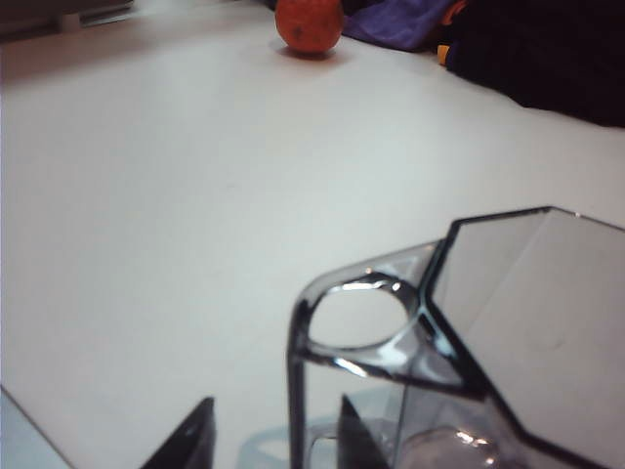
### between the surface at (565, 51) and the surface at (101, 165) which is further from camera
the surface at (565, 51)

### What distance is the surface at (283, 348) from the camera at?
20.0 cm

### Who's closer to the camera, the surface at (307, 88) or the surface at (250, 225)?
the surface at (250, 225)

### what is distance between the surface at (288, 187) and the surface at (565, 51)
34.9 cm

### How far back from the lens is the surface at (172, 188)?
28.8 cm

